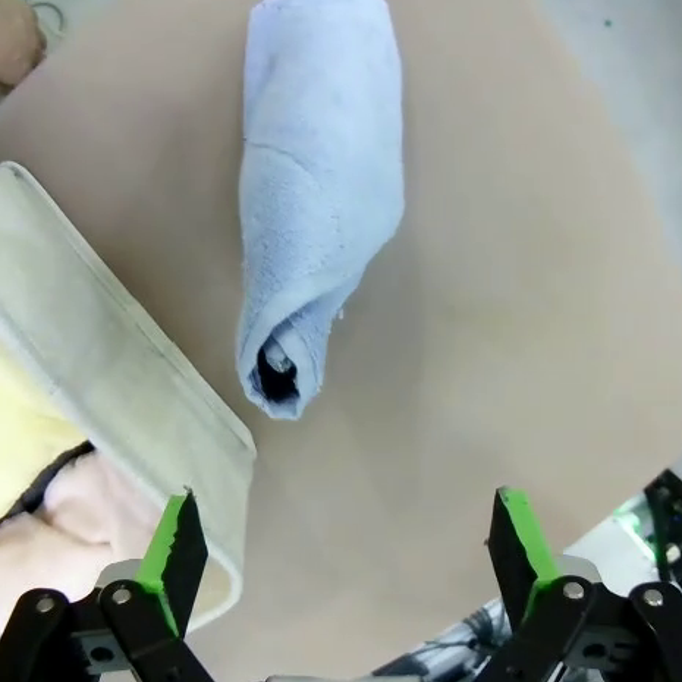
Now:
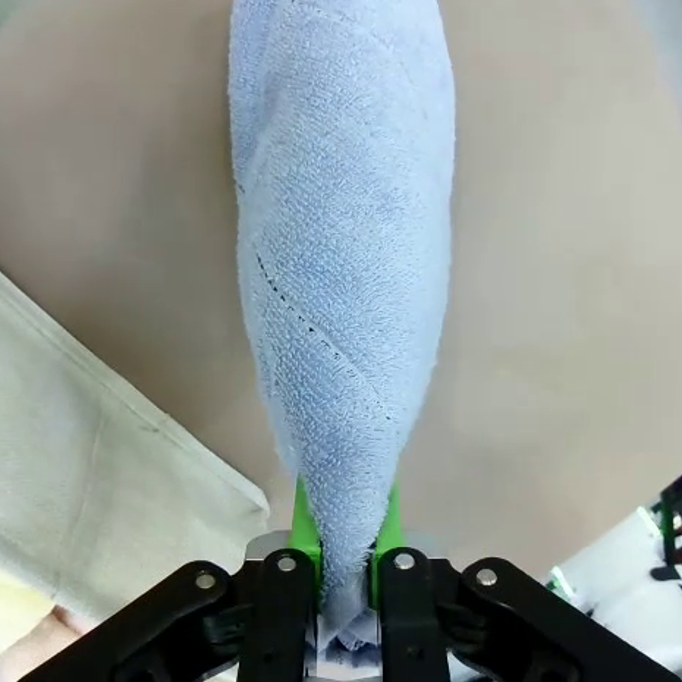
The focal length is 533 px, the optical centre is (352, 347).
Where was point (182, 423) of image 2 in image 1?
[184, 354]
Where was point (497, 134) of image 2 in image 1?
[445, 120]
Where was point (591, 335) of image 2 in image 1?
[546, 302]
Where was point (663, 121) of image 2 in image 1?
[589, 114]
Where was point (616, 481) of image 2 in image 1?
[594, 469]
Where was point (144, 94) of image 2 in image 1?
[182, 80]
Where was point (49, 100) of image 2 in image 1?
[113, 79]
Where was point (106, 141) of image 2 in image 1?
[151, 111]
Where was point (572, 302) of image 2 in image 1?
[524, 269]
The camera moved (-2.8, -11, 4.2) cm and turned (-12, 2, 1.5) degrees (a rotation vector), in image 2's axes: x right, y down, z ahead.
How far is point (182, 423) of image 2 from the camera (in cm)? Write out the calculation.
In image 1: (184, 354)
Lens distortion: too large to triangulate
Depth ≈ 30.0 cm
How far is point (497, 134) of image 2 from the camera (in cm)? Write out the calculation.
In image 1: (445, 120)
Lens distortion: too large to triangulate
Depth ≈ 25.2 cm
